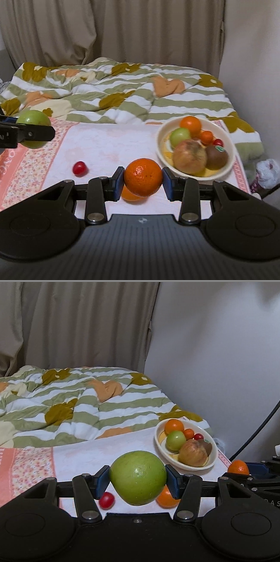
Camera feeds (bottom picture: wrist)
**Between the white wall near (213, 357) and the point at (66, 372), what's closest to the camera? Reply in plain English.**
Weighing the white wall near (213, 357) against the point at (66, 372) for camera distance, the nearer is the white wall near (213, 357).

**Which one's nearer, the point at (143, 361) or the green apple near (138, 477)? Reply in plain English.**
Depth-wise, of the point at (143, 361) and the green apple near (138, 477), the nearer is the green apple near (138, 477).

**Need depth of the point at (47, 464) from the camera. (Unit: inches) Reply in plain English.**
The image puts the point at (47, 464) at a depth of 12.4 inches.

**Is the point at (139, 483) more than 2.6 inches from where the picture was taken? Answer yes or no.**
Yes.

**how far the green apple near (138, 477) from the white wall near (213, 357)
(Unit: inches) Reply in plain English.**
The estimated distance from the white wall near (213, 357) to the green apple near (138, 477) is 38.8 inches.

